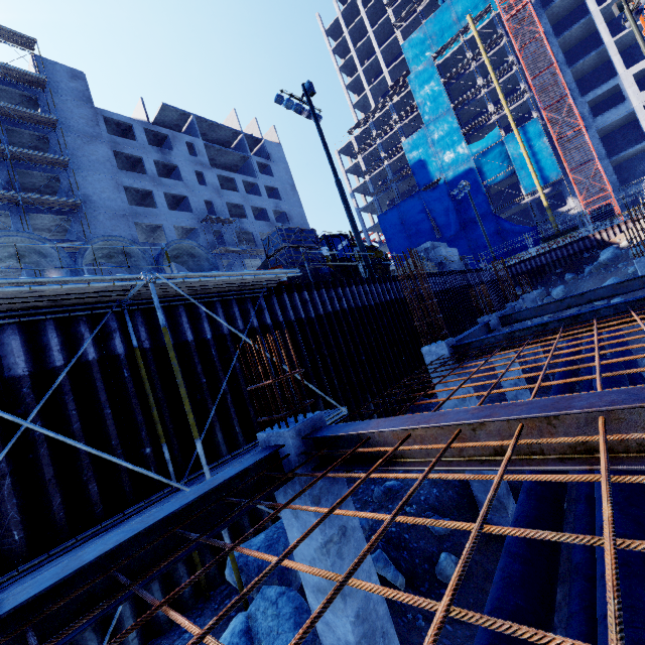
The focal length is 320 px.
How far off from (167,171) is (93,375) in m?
41.3

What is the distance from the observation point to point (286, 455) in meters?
3.55

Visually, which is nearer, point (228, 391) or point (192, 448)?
point (192, 448)

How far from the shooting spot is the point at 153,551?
2600mm

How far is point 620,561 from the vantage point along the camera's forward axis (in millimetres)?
3131

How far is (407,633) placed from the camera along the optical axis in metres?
5.05

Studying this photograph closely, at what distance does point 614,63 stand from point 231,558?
56060 mm

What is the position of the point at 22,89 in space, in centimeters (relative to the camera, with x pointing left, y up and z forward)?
(2519, 1960, 2709)

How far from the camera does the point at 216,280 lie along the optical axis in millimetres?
7496

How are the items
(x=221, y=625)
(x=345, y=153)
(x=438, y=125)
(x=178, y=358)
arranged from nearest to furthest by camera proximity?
1. (x=221, y=625)
2. (x=178, y=358)
3. (x=438, y=125)
4. (x=345, y=153)

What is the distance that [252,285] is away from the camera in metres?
8.87

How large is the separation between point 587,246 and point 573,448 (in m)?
41.6

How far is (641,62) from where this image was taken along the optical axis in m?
34.5

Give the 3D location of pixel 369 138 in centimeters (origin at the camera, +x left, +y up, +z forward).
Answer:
(-861, 3381, 5928)

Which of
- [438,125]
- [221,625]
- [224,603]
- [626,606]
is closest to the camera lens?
[626,606]

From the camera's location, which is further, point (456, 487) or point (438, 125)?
point (438, 125)

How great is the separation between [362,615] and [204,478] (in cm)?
407

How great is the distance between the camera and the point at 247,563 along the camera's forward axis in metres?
5.58

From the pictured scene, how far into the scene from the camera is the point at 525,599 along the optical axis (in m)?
3.85

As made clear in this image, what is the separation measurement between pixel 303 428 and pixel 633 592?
326 cm

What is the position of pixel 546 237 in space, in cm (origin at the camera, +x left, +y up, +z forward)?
(-2640, 1003, 3797)

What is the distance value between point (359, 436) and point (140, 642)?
598cm
